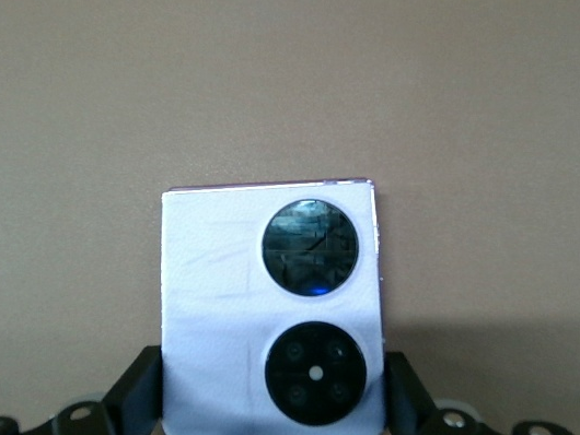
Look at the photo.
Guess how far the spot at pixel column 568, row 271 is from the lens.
14.9cm
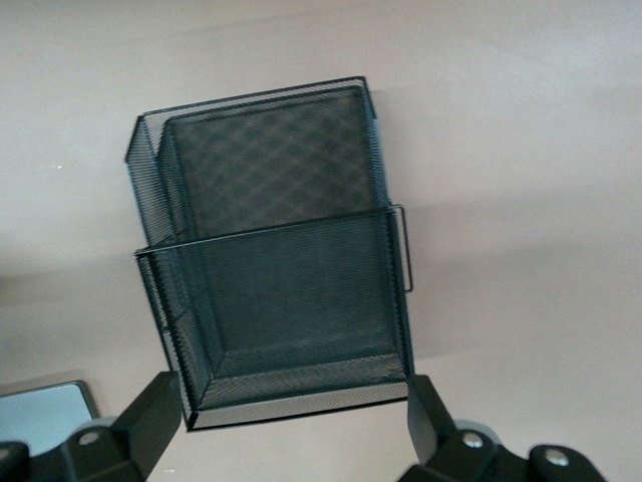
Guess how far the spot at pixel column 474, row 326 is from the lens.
54.6cm
